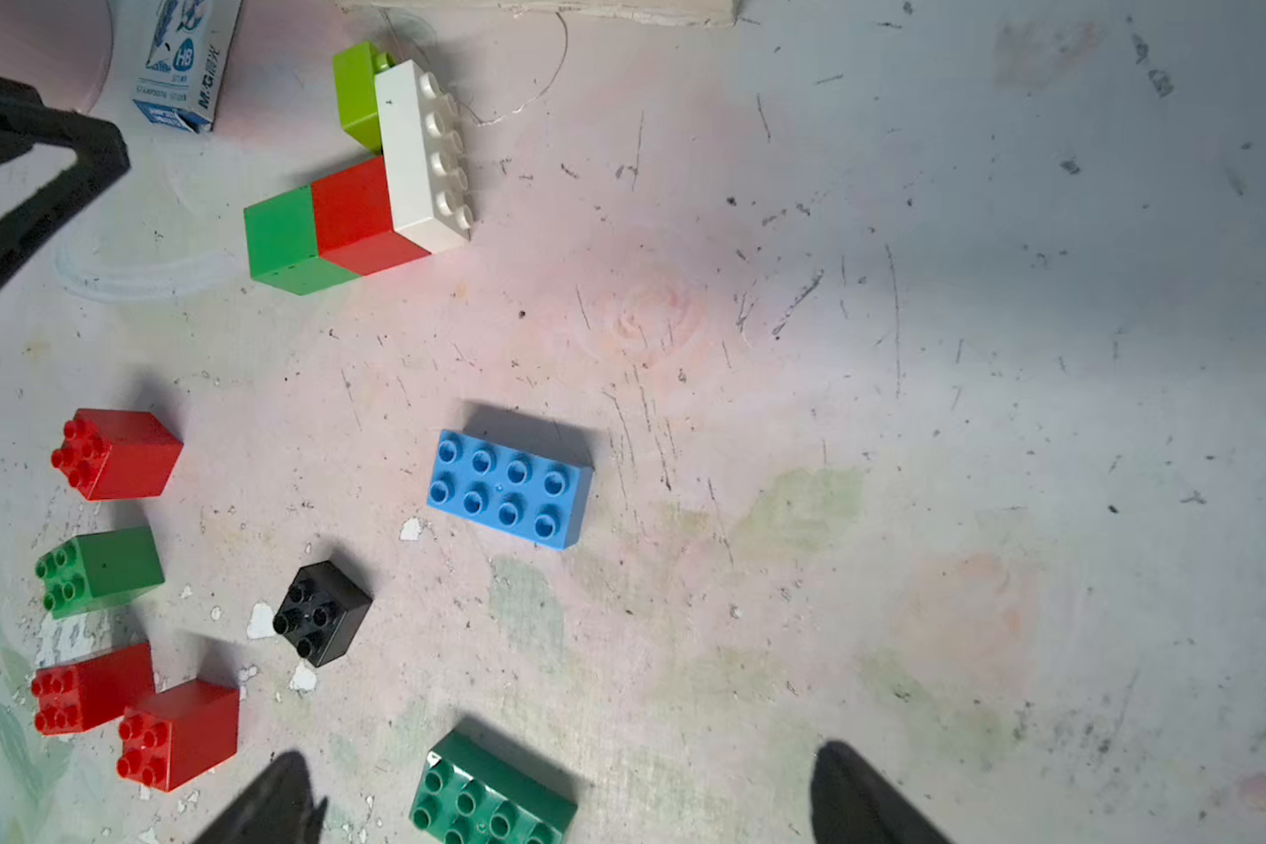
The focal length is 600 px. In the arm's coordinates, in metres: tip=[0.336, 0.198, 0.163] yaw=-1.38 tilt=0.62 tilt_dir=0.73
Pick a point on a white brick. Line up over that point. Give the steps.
White brick: pixel (418, 110)
Where the gripper would land: (684, 589)
Offset right in the image ≈ -0.106 m
Offset up in the image ≈ 0.186 m
Image right, in the arm's axes = (cos(yaw), sin(yaw)) = (cos(-1.38), sin(-1.38)) = (0.190, -0.982)
Image up, in the arm's axes = (-sin(yaw), cos(yaw)) = (0.982, 0.190)
Move = offset right · image right + offset up · image up = -0.106 · (0.190, -0.982) + 0.186 · (0.982, 0.190) = (0.163, 0.139) m
New position = tip + move = (0.336, 0.198) + (0.163, 0.139) = (0.499, 0.337) m
Distance to move = √(0.163² + 0.139²) = 0.214 m
Lined up already (within 0.02 m)? 0.214 ≥ 0.02, so no
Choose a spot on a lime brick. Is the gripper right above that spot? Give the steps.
Lime brick: pixel (359, 62)
Where the gripper would land: (684, 589)
Offset right in the image ≈ -0.137 m
Offset up in the image ≈ 0.213 m
Image right, in the arm's axes = (cos(yaw), sin(yaw)) = (cos(-1.38), sin(-1.38)) = (0.190, -0.982)
Image up, in the arm's axes = (-sin(yaw), cos(yaw)) = (0.982, 0.190)
Move = offset right · image right + offset up · image up = -0.137 · (0.190, -0.982) + 0.213 · (0.982, 0.190) = (0.183, 0.175) m
New position = tip + move = (0.336, 0.198) + (0.183, 0.175) = (0.519, 0.373) m
Distance to move = √(0.183² + 0.175²) = 0.253 m
Lined up (within 0.02 m)? 0.253 ≥ 0.02, so no
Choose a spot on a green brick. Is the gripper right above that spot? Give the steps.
Green brick: pixel (483, 808)
Where the gripper would land: (684, 589)
Offset right in the image ≈ -0.079 m
Offset up in the image ≈ -0.084 m
Image right, in the arm's axes = (cos(yaw), sin(yaw)) = (cos(-1.38), sin(-1.38)) = (0.190, -0.982)
Image up, in the arm's axes = (-sin(yaw), cos(yaw)) = (0.982, 0.190)
Move = offset right · image right + offset up · image up = -0.079 · (0.190, -0.982) + (-0.084) · (0.982, 0.190) = (-0.097, 0.062) m
New position = tip + move = (0.336, 0.198) + (-0.097, 0.062) = (0.239, 0.260) m
Distance to move = √((-0.097)² + 0.062²) = 0.115 m
Lined up (within 0.02 m)? 0.115 ≥ 0.02, so no
